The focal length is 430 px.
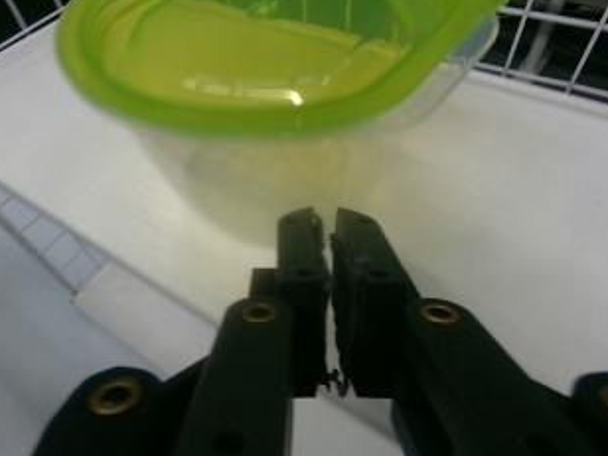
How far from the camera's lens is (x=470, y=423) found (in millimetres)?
51

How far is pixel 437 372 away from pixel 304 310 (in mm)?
26

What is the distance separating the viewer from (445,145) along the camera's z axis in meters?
0.167

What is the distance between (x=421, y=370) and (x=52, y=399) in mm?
333

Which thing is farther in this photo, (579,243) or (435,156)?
(435,156)

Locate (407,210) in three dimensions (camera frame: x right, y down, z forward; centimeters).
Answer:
(3.4, -0.6, 14.3)

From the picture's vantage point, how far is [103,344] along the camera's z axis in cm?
33.1

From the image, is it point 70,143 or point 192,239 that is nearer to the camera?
point 192,239

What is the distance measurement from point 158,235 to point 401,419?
10.0 cm

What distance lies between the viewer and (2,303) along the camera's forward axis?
35.6 centimetres

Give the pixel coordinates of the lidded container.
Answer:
[279,117]

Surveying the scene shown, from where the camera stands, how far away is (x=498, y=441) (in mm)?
48

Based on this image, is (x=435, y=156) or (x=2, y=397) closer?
(x=435, y=156)

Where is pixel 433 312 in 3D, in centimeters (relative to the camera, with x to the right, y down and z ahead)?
(2.2, 1.5, 7.5)

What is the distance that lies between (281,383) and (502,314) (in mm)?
90

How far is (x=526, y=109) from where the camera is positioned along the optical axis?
0.579 feet

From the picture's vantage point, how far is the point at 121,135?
0.178 metres

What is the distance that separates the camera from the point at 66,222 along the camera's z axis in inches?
5.89
